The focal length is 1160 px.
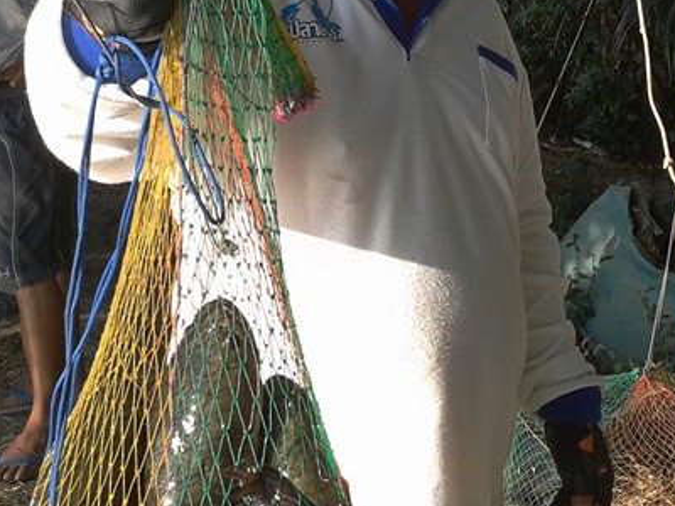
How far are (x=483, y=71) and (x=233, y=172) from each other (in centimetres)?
44

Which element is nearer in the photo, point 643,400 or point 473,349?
point 473,349

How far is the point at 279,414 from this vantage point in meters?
1.44

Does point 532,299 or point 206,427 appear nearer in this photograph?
point 206,427

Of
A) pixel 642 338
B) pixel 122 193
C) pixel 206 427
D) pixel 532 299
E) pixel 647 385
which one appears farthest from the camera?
pixel 122 193

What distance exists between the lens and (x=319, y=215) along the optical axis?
1.47 meters

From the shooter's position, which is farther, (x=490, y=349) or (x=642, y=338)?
(x=642, y=338)

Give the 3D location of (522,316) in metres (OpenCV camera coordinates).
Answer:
(0.26, 0.09, 1.65)

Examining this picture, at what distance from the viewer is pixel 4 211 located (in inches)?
137

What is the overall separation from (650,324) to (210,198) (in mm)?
2989

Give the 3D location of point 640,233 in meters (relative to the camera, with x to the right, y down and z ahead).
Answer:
(1.13, -0.07, 4.29)

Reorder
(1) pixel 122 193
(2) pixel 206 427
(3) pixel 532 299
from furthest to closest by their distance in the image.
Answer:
(1) pixel 122 193
(3) pixel 532 299
(2) pixel 206 427

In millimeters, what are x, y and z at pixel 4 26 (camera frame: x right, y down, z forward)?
(-969, -662, 3394)

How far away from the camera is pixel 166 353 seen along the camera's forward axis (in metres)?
1.50

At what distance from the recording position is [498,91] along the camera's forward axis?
5.23 feet

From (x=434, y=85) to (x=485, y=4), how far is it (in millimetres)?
215

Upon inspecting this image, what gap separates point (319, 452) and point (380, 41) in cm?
52

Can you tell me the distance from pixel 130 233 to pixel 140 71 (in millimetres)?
231

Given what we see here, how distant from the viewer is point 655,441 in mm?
3203

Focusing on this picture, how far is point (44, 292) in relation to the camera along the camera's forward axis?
347 centimetres

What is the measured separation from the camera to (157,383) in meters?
1.42

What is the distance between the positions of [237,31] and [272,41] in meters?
0.05

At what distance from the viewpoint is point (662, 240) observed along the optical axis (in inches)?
176
